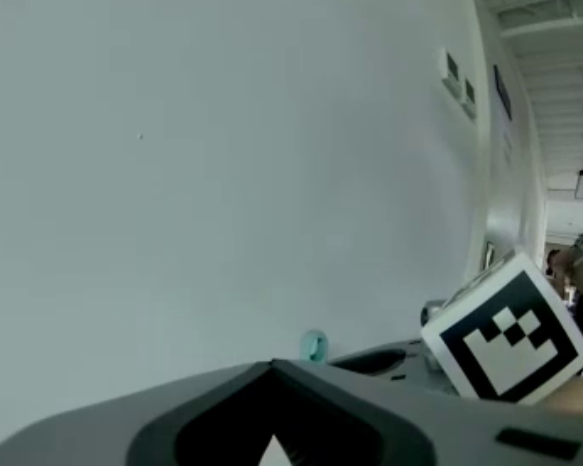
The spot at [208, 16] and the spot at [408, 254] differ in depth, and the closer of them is the spot at [208, 16].
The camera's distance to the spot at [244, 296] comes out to 22.4 cm.
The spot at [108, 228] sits 15.2 cm from the camera.
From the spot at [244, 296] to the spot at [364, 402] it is 17.0 cm.
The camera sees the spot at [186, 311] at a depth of 19.2 cm.
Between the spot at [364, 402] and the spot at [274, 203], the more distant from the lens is the spot at [274, 203].
